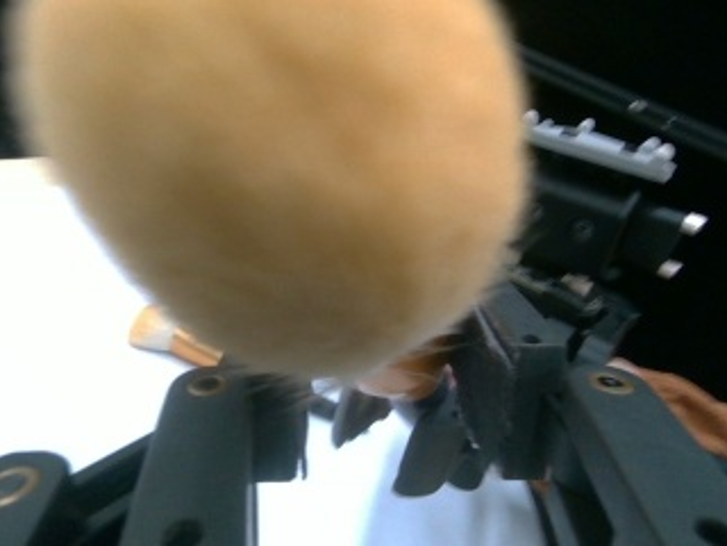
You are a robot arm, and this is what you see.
### Find how much deeper the spot at pixel (62, 349) is than the spot at pixel (516, 319) in this image. Use m.
0.202 meters

